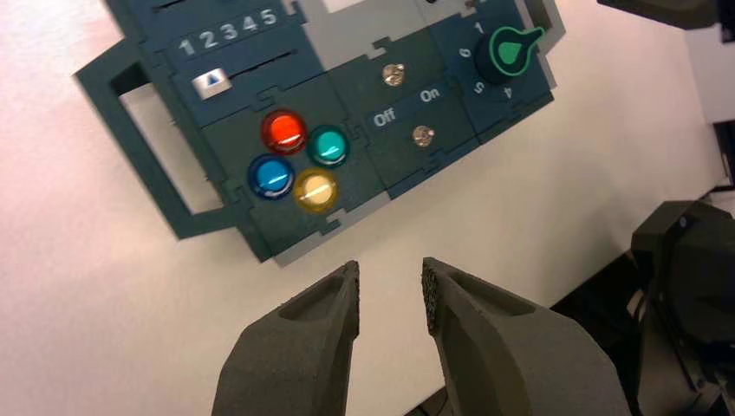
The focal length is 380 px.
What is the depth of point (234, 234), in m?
0.334
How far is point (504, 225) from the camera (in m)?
0.444
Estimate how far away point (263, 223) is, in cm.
26.4
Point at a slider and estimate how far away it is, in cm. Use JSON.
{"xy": [211, 81], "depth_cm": 24.1}
